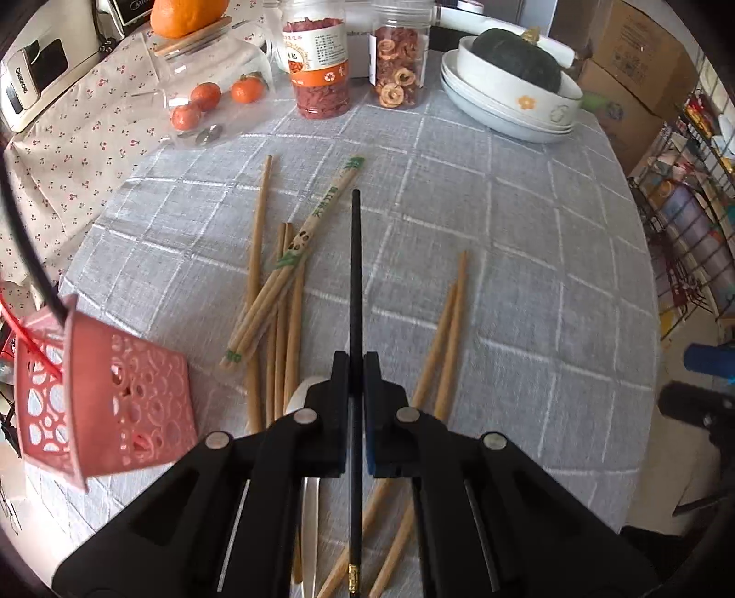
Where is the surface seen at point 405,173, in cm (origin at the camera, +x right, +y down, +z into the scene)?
(4.0, -9.3, 21.1)

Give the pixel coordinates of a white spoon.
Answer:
(308,506)

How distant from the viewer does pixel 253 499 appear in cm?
4.5

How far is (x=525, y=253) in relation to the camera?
0.597ft

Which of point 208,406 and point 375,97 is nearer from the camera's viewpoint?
point 208,406

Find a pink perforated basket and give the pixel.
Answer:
(105, 405)

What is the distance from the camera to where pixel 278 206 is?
0.661ft

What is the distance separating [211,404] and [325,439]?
114 mm

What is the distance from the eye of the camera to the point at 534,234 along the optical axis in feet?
0.616

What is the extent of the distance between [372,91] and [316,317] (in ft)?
0.873

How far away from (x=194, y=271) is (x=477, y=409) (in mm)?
211

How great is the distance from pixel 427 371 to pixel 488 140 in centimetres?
22.9

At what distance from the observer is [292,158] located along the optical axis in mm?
222

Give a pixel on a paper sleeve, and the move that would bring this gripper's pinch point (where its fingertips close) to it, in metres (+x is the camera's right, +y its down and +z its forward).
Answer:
(298,248), offset (-0.036, -0.062, 0.049)

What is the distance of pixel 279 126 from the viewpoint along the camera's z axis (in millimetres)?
244

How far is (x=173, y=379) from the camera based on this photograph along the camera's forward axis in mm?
135

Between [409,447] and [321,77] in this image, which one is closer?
[409,447]

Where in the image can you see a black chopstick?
(354,276)

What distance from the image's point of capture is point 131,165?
26.3cm

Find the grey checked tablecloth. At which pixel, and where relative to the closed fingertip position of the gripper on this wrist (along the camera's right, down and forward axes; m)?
(504, 276), offset (0.103, -0.044, 0.045)

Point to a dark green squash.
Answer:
[514,56]

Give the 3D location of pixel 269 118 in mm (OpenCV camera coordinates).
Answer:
(-91, -182, 252)

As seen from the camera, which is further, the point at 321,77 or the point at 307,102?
the point at 307,102
